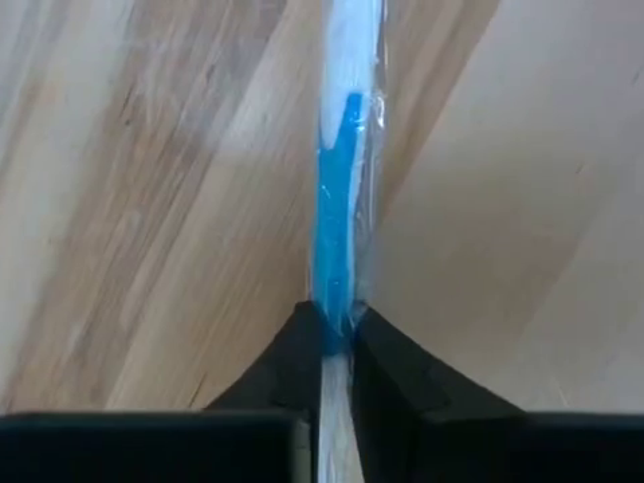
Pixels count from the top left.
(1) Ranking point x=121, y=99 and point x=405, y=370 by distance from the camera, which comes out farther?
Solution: Point x=121, y=99.
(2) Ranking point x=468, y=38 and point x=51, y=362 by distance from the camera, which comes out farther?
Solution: Point x=51, y=362.
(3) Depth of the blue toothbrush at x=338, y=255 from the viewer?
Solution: 9.3 centimeters.
